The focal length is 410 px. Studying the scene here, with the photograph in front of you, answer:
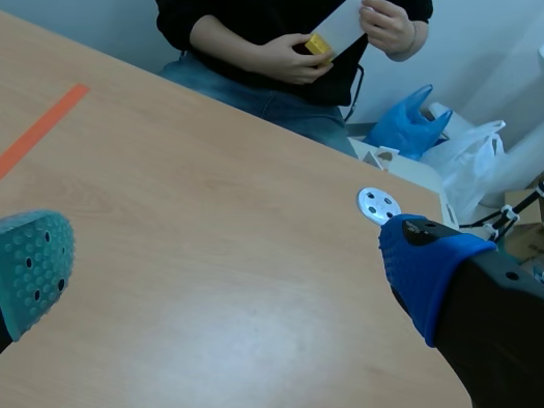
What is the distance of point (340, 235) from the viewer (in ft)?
1.819

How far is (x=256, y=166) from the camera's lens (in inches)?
23.07

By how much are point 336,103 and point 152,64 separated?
0.549 metres

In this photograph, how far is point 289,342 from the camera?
0.424 meters

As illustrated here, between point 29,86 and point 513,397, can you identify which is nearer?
point 513,397

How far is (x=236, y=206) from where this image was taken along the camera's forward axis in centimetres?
52.2

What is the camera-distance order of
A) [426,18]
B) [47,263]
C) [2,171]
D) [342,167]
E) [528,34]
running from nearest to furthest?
[47,263] < [2,171] < [342,167] < [426,18] < [528,34]

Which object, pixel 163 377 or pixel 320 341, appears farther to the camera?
pixel 320 341

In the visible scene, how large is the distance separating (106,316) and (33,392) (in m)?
0.084

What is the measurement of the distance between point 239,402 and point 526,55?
2259 mm

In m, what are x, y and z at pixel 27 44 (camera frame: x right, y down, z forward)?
(-0.356, -0.233, 0.586)

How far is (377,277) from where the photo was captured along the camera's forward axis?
528mm

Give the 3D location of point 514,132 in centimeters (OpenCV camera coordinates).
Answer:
(126.6, -37.5, 213.1)

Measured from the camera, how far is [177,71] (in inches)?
35.67

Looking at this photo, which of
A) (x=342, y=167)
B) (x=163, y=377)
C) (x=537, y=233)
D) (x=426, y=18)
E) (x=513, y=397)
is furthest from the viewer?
(x=537, y=233)

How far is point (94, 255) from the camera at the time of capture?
1.351 feet

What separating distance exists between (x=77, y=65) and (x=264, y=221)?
1.195 feet

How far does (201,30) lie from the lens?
845 millimetres

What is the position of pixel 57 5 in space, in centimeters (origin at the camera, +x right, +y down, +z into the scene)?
(-52.0, -48.1, 98.0)

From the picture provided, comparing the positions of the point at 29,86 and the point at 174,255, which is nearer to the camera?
the point at 174,255

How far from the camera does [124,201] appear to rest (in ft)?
1.538

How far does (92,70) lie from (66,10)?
0.541 metres
